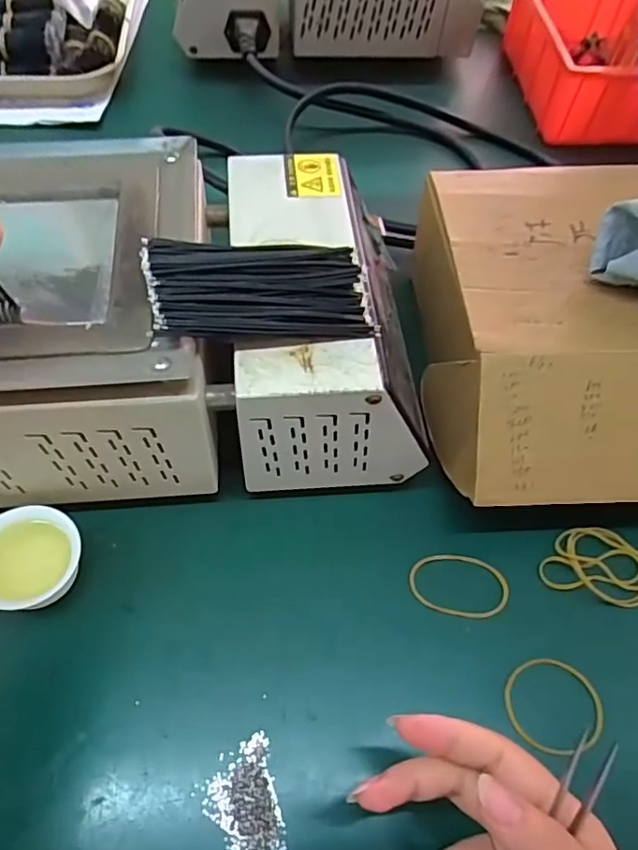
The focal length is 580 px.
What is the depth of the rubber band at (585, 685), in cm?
27.9
